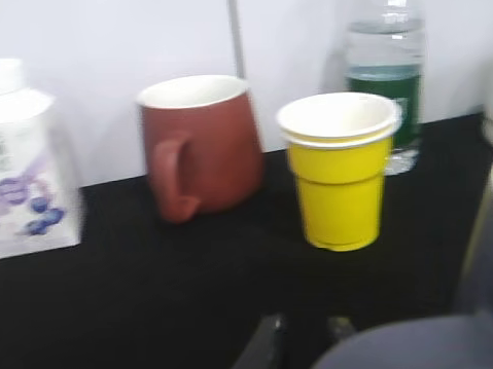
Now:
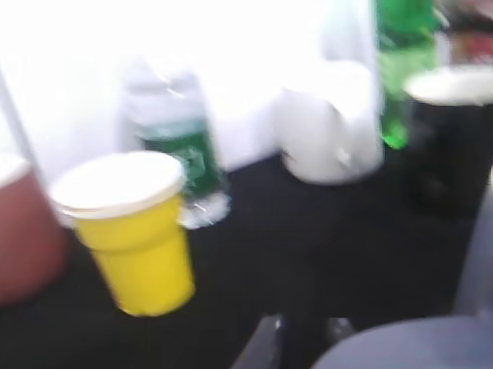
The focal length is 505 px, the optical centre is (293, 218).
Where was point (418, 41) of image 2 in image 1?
out of view
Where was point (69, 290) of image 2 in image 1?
[260, 210]
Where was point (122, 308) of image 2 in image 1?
[308, 238]
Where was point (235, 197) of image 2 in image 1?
[424, 151]
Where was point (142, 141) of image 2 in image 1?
[349, 80]
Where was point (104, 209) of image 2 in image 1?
[320, 138]
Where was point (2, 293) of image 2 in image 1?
[206, 199]
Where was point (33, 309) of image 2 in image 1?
[228, 220]
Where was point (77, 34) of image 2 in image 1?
out of view
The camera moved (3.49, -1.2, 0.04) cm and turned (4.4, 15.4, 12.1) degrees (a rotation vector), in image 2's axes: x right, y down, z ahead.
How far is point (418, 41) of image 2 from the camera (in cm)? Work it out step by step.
In image 1: out of view, so can't triangulate
Depth by eye: about 45.7 cm
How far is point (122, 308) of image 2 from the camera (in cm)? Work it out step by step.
In image 1: (308, 238)
Lens distortion: small
With the camera's turn undone = (308, 238) rotated by (-4.4, -15.4, -12.1) degrees = (179, 289)
Shift in x = 179 - 122 = 57 px
Pixels from centre = 179 - 293 = -114 px
Depth = (focal length * move right - pixels from centre * move ahead) / shift = (505 * 3.49 - (-114) * 0.04) / 57 = (1762.45 - (-4.56)) / 57 = 1767.01 / 57 = 31.0 cm
